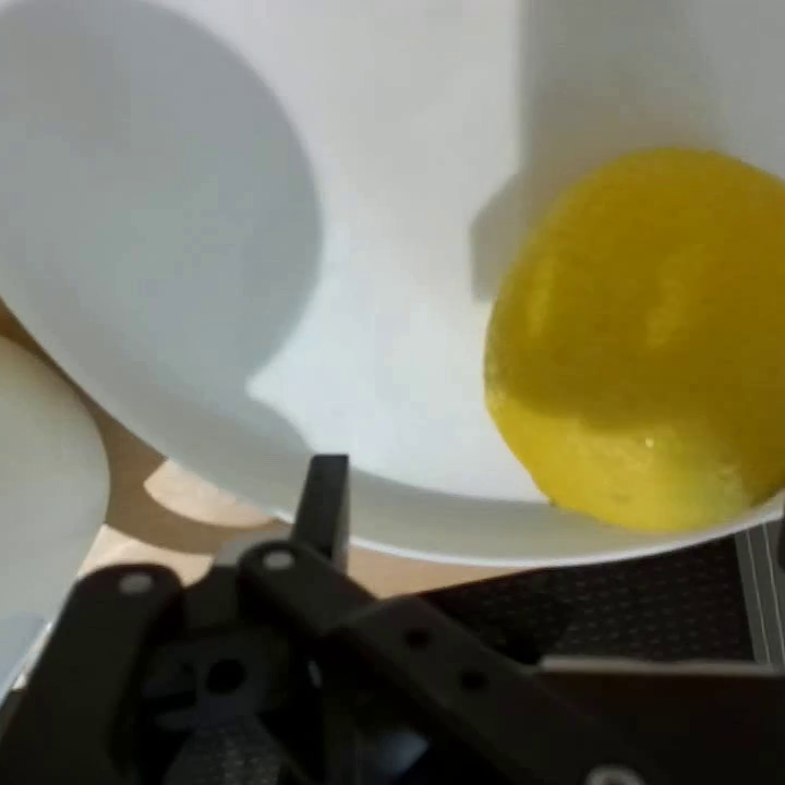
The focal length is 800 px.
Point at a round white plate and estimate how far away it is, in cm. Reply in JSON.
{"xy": [385, 272], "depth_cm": 18.8}
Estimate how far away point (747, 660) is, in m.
1.187
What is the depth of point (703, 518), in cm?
15.1
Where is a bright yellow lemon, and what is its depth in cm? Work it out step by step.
Location: (679, 337)
Endpoints: (590, 515), (766, 173)
Apparent span = sqrt((766 - 590)^2 + (515 - 173)^2) = 385 px
Physical span: about 7.2 cm
Distance = focal length * physical span / apparent span = 800 * 7.2 / 385 = 15.0 cm
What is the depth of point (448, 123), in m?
0.173
